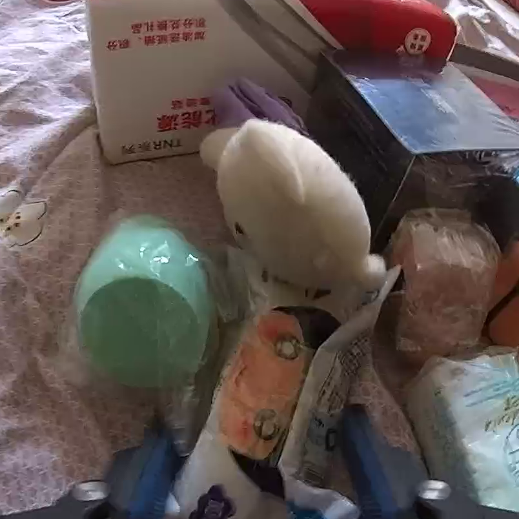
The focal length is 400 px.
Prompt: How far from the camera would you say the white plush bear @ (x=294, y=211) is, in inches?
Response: 3.8 inches.

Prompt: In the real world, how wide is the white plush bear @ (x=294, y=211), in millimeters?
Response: 37 millimeters.

